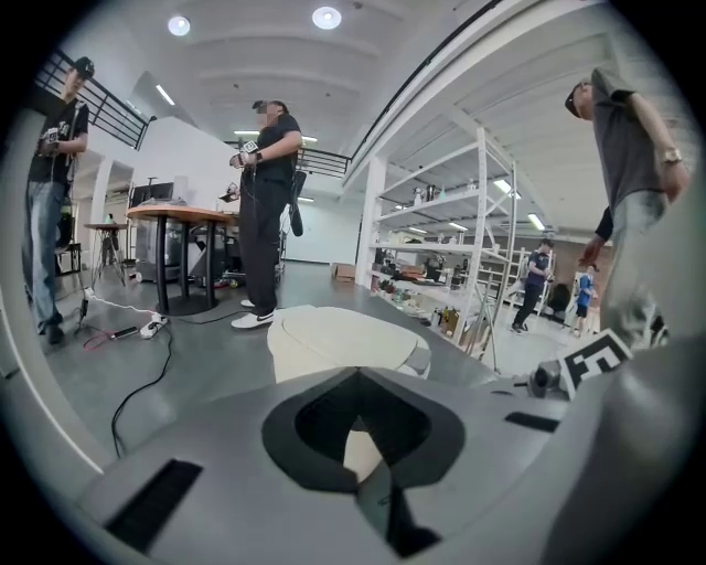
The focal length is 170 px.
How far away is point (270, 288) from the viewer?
1103 millimetres

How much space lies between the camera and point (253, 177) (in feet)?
2.823

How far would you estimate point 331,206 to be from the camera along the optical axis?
556.7 centimetres

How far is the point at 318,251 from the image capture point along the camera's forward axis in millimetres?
5750

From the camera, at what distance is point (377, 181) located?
2.612 meters

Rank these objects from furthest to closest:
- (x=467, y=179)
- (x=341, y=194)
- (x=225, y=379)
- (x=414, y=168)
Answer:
1. (x=341, y=194)
2. (x=414, y=168)
3. (x=467, y=179)
4. (x=225, y=379)

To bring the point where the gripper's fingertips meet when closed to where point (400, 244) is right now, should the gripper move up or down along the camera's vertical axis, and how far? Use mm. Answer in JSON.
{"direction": "up", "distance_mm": 528}

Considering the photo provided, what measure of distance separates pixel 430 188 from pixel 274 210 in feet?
4.742

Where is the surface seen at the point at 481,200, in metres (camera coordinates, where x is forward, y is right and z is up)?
(0.929, 0.882, 0.588)

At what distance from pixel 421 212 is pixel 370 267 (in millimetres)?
1312

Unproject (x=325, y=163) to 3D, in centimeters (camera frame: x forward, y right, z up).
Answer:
(456.5, -92.8, 381.6)

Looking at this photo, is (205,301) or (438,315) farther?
(438,315)

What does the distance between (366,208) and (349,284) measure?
1384 mm

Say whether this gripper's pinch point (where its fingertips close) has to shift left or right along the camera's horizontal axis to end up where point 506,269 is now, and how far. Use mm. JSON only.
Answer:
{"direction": "right", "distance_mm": 1354}

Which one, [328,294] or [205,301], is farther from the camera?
[328,294]

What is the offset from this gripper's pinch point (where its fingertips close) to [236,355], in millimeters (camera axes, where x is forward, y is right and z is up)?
(588, -605, -308)

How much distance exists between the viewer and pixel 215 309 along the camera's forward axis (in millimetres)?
1130

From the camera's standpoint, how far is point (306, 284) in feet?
8.363

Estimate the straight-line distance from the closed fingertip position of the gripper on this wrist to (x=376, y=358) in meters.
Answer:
0.121

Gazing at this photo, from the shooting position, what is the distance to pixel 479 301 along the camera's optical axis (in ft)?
3.743

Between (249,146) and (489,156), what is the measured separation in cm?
177.5

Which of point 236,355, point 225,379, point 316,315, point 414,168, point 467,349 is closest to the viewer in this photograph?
point 316,315

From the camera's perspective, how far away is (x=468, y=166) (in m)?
1.195

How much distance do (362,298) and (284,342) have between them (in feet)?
6.251

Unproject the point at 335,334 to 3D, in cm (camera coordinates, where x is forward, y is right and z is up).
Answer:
(27.2, -3.3, -8.5)

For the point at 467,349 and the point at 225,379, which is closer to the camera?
the point at 225,379

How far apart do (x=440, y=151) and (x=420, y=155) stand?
0.381 meters
